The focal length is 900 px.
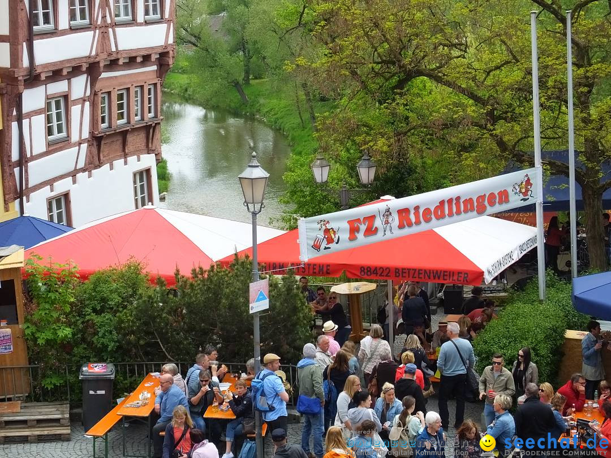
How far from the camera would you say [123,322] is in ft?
45.3

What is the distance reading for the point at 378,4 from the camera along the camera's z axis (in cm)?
2052

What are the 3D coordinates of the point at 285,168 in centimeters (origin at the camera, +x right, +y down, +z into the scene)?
(-104, -324, 4794)

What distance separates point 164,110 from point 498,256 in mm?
56790

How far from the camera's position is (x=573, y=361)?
552 inches

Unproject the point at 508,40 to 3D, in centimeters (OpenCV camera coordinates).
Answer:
(439, -409, 1947)

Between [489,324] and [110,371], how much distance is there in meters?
5.94

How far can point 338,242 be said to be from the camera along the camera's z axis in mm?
13367

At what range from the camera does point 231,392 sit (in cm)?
1237

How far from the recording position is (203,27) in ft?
203

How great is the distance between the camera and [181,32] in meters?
62.4

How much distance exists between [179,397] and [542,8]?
1374cm

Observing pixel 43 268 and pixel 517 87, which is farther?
pixel 517 87

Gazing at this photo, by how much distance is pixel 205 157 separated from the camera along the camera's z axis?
2062 inches

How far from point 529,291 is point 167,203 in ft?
89.3

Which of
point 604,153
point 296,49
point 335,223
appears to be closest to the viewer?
point 335,223

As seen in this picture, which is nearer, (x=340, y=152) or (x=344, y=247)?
(x=344, y=247)

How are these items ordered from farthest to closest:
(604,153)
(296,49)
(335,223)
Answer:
(296,49)
(604,153)
(335,223)

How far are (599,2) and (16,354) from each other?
21051 millimetres

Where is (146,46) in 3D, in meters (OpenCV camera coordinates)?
(-4.35, -5.01, 24.61)

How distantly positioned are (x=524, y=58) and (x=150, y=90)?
1144 cm

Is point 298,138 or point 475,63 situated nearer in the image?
point 475,63

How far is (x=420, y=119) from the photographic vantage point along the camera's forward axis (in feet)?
70.6
